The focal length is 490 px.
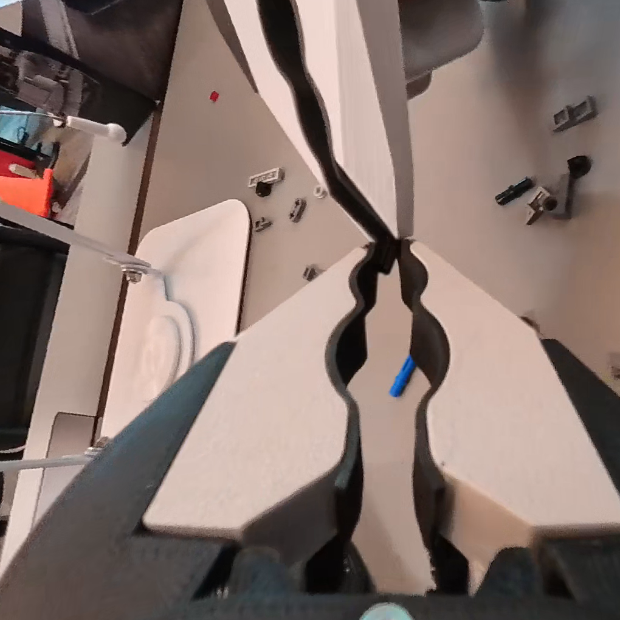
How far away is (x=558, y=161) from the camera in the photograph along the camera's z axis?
0.184 meters

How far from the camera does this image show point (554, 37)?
0.196 meters

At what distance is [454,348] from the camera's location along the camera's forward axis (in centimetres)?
8.9

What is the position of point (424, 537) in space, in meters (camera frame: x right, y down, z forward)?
(0.019, 0.036, 0.076)

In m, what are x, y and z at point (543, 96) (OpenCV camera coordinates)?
(0.103, -0.093, 0.195)

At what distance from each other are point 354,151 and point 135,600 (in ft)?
0.335

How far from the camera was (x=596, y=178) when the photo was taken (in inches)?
6.74

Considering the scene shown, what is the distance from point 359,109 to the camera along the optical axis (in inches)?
4.66

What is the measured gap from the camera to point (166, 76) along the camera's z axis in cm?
51.7

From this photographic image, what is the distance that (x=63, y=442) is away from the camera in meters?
0.501

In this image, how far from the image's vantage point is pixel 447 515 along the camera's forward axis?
0.226 ft

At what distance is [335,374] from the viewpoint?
0.089m

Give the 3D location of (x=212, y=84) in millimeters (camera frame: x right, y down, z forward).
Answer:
(-76, -193, 434)
